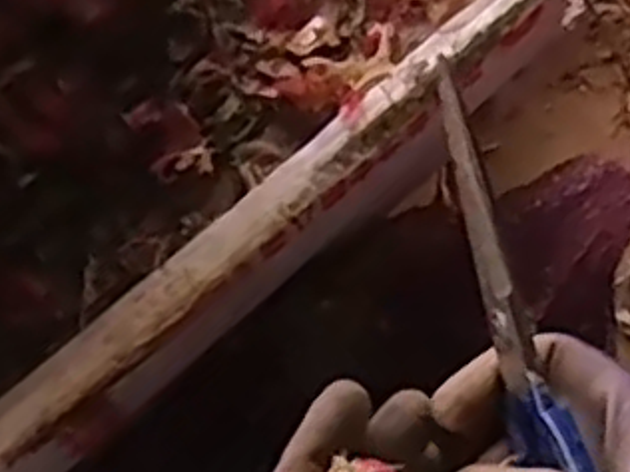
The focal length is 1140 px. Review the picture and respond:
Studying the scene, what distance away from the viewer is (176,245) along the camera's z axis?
480 mm

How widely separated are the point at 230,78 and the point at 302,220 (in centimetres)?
9.0

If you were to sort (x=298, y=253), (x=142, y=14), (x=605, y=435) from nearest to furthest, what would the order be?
(x=605, y=435)
(x=298, y=253)
(x=142, y=14)

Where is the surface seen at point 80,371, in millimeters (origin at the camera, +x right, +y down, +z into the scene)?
(-85, 50, 422)

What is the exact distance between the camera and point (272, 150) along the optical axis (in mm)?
496

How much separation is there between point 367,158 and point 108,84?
0.13 metres

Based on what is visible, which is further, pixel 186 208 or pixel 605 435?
pixel 186 208

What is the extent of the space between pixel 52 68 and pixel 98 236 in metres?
0.07

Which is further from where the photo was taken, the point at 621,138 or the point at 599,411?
the point at 621,138

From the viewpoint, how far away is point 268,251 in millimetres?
451

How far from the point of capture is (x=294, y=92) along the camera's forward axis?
1.630 feet

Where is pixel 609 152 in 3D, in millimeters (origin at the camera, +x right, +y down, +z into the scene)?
(237, -68, 909)

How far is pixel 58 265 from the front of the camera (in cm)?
47.0

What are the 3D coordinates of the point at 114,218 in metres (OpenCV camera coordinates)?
(-0.082, -0.007, 0.481)

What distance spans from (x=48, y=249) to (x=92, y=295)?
0.095 ft

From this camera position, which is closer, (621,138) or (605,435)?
(605,435)

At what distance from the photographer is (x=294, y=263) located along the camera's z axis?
0.46m

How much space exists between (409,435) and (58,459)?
0.14 m

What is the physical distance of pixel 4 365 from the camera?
1.530ft

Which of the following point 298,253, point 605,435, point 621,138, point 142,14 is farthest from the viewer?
point 621,138

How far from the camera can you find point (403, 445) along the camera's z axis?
0.37 m

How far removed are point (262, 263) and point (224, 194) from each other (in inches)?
1.84

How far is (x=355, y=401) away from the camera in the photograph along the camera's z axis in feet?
1.19
